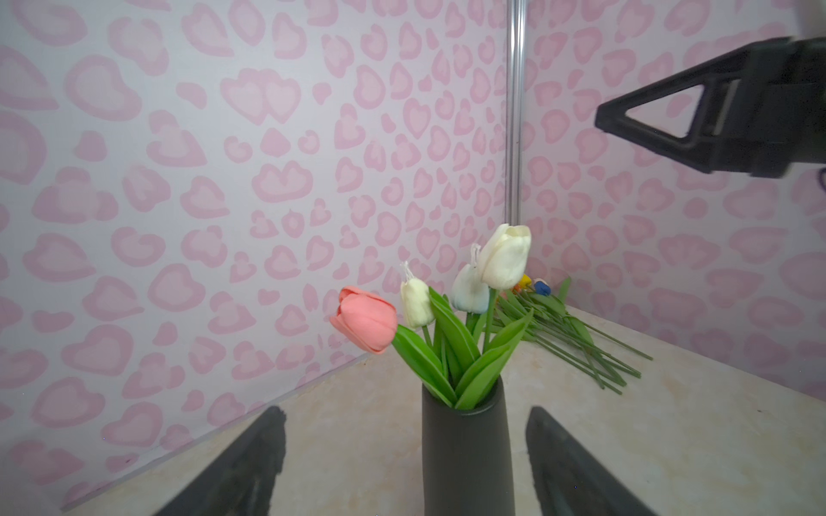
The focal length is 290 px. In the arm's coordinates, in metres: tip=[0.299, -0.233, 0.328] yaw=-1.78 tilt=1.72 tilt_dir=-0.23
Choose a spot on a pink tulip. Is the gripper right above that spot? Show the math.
Pink tulip: pixel (365, 319)
Going straight down, the gripper lands: below the image
Offset right in the image ≈ -0.021 m
Offset up in the image ≈ 0.084 m
Image right, in the arm's axes = (cos(yaw), sin(yaw)) = (cos(-1.78), sin(-1.78)) = (-0.208, -0.978)
Image up, in the arm's axes = (-sin(yaw), cos(yaw)) = (0.978, -0.208)
Move = offset right * image right + offset up * image up = -0.021 * (-0.208, -0.978) + 0.084 * (0.978, -0.208) = (0.087, 0.003) m
New position = tip + move = (0.299, -0.233) + (0.087, 0.003) = (0.386, -0.230) m
Length of the move = sqrt(0.087^2 + 0.003^2) = 0.087 m
Lined up (within 0.02 m)? 0.087 >= 0.02, so no
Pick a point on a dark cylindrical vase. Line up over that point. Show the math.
Dark cylindrical vase: pixel (466, 439)
Going straight down, the gripper lands: below the image
Offset right in the image ≈ 0.039 m
Offset up in the image ≈ 0.103 m
Image right, in the arm's axes = (cos(yaw), sin(yaw)) = (cos(-1.78), sin(-1.78)) = (-0.208, -0.978)
Image up, in the arm's axes = (-sin(yaw), cos(yaw)) = (0.978, -0.208)
Move = offset right * image right + offset up * image up = 0.039 * (-0.208, -0.978) + 0.103 * (0.978, -0.208) = (0.093, -0.060) m
New position = tip + move = (0.299, -0.233) + (0.093, -0.060) = (0.392, -0.293) m
Length of the move = sqrt(0.093^2 + (-0.060)^2) = 0.111 m
Lined up before moving (within 0.02 m)? 0.111 >= 0.02, so no
